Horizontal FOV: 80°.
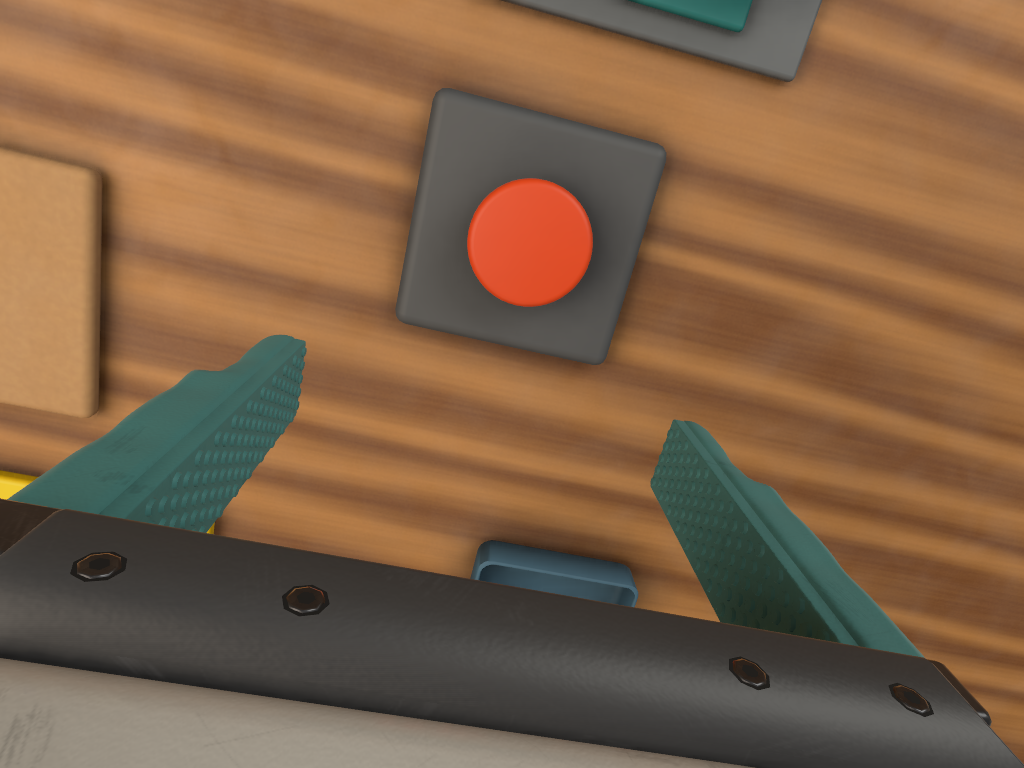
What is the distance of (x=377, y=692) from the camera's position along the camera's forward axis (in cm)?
5.6

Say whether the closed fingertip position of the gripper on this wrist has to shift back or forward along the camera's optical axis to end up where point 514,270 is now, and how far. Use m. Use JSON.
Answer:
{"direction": "forward", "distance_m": 0.156}

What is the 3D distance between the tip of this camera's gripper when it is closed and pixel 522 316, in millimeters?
205

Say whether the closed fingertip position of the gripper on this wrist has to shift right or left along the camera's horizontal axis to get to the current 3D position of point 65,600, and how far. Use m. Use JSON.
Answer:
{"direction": "left", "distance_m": 0.034}

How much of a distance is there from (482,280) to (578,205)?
0.217 ft

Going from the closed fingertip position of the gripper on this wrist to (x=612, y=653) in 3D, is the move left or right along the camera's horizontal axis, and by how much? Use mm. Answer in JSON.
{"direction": "right", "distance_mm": 19}

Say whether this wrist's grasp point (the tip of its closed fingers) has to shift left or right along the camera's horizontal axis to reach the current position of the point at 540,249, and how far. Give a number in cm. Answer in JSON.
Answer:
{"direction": "right", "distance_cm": 2.3}

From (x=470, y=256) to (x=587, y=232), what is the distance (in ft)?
0.215

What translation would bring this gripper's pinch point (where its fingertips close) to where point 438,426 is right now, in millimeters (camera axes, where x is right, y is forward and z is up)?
(-44, 240, -20)

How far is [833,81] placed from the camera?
36.0cm

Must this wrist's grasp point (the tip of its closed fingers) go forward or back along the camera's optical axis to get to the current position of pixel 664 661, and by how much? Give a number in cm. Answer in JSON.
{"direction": "back", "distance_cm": 11.7}

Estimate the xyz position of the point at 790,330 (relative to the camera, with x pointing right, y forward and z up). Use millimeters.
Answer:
(188, 412, 36)

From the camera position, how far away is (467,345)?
1.334 feet

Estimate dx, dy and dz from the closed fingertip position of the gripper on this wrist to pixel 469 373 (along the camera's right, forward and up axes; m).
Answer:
(-0.021, 0.228, 0.017)

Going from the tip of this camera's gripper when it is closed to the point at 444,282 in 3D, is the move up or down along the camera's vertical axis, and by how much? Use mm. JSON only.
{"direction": "up", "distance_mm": 72}

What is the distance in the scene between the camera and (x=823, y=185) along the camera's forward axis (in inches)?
14.97

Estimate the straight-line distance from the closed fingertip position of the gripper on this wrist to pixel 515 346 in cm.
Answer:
21.0

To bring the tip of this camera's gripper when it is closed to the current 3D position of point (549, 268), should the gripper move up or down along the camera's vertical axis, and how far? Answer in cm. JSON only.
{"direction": "up", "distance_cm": 7.4}

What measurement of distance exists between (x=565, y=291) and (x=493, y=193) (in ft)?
0.219

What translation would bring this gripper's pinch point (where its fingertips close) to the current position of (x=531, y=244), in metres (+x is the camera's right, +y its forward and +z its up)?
(0.018, 0.151, 0.087)
